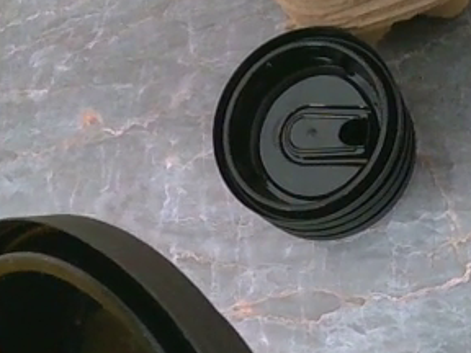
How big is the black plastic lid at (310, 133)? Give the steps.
True size ≈ 9.8 cm
Opposite edges: (269, 43), (355, 233)
Apparent size = √((355 − 269)² + (233 − 43)²) = 209 px
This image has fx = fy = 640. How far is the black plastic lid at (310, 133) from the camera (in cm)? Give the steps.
Depth = focal length × true size ÷ apparent size = 640 × 9.8 ÷ 209 = 30.0 cm
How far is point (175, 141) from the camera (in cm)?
39.6
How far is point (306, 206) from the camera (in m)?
0.28
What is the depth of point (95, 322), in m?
0.12
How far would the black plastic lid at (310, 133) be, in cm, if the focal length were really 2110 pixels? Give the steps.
Depth = focal length × true size ÷ apparent size = 2110 × 9.8 ÷ 209 = 98.9 cm
